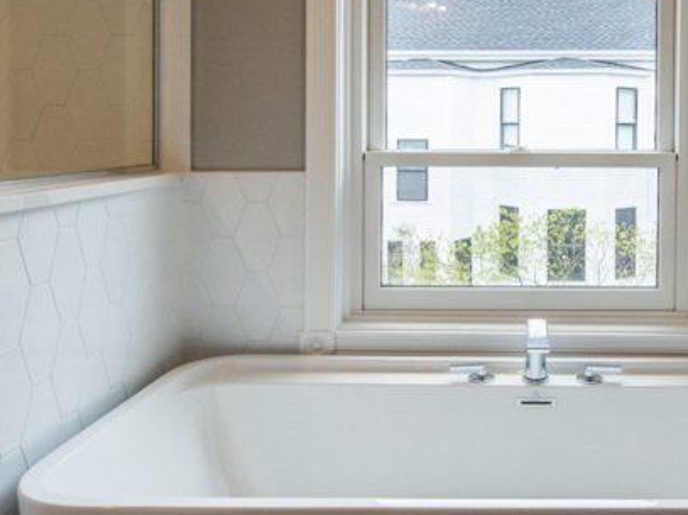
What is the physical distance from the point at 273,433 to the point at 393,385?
1.00 feet

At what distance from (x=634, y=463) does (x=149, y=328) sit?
119 cm

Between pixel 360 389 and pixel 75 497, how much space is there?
47.1 inches

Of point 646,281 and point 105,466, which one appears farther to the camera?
point 646,281

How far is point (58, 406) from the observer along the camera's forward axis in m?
2.77

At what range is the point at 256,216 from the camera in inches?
146

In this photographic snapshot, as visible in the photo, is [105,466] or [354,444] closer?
[105,466]

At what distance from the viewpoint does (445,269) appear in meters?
3.85

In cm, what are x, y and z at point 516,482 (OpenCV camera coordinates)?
(41, 54, 338)

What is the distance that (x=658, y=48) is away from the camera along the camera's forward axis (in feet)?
12.3

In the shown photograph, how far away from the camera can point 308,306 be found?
3.71 m

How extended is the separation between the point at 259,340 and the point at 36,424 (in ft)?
3.71

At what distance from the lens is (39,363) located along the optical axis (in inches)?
105

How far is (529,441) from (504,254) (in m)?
0.64

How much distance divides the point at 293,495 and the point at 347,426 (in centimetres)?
21

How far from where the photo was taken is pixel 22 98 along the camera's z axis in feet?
9.19

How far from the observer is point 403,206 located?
3.86 m

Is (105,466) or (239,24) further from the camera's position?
(239,24)

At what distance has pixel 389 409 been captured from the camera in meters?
3.42

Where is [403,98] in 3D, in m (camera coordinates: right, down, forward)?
(0.16, -0.42, 3.86)

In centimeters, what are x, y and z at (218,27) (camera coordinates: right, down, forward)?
(-31, -57, 372)
